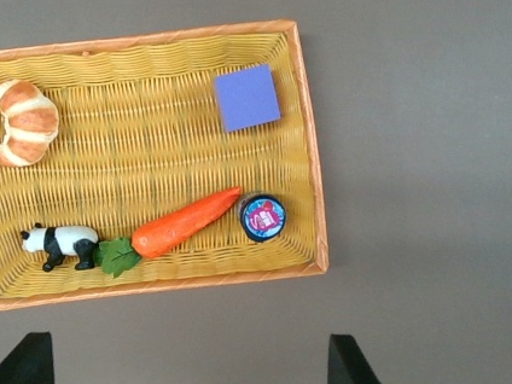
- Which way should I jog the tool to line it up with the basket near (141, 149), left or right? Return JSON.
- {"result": "left"}
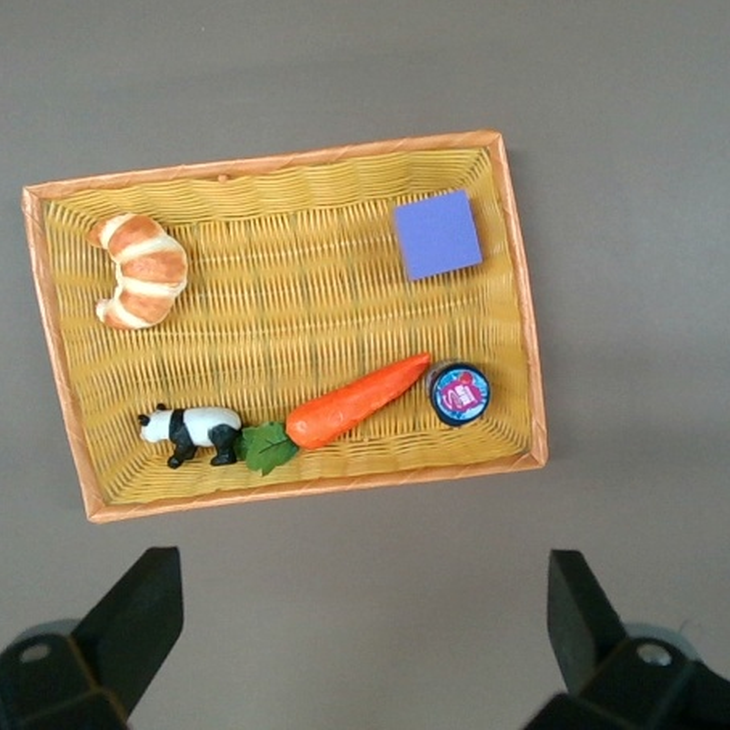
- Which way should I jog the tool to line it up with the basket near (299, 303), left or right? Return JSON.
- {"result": "left"}
